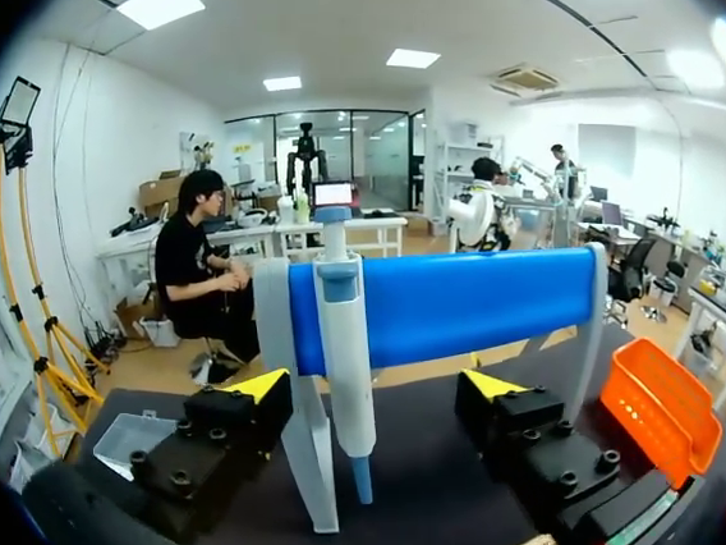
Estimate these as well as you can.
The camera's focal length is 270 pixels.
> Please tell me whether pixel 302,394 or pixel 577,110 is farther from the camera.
Pixel 577,110
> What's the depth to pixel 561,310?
0.18 meters
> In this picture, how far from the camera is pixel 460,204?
1.45 meters
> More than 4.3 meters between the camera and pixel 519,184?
No
